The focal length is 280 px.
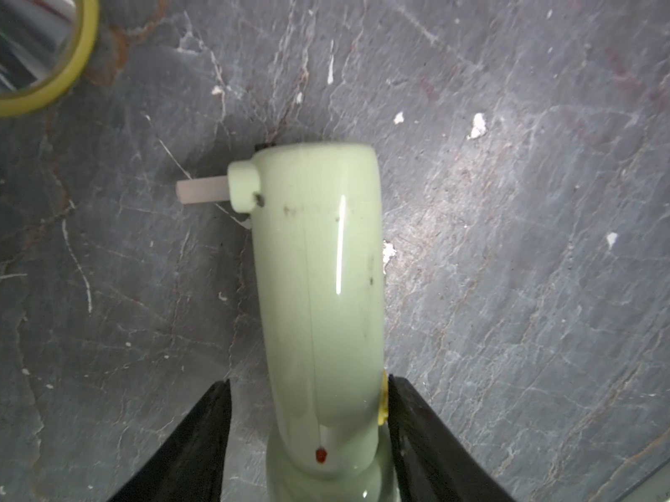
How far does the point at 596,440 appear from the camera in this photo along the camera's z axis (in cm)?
15.4

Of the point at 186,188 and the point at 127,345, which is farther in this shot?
the point at 127,345

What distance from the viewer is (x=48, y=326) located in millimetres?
94

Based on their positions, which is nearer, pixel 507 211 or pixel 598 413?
pixel 507 211

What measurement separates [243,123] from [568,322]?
0.489ft

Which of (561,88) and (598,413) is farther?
(598,413)

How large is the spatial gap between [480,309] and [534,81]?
0.08 m

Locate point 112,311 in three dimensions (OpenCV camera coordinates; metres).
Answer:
(-0.081, 0.021, 0.096)

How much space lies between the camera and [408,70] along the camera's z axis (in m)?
0.09

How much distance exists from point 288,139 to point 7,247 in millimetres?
100

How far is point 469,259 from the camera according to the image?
11.3cm

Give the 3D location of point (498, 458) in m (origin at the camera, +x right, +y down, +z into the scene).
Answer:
(0.078, 0.094, 0.149)

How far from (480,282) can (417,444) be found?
0.07 m

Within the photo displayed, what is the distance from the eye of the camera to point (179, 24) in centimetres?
7.5

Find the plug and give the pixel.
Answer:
(201, 193)

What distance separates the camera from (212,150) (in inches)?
3.39

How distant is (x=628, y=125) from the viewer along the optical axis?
106 mm

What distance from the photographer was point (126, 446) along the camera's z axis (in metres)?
0.11
